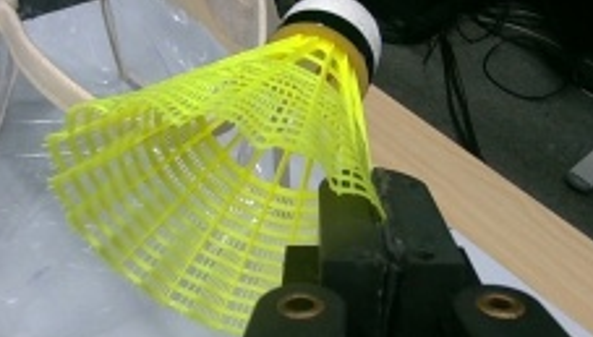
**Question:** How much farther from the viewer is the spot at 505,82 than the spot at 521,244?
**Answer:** 120.2 centimetres

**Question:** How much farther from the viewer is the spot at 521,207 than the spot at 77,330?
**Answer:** 12.3 centimetres

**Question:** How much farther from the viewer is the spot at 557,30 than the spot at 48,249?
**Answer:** 142.5 centimetres

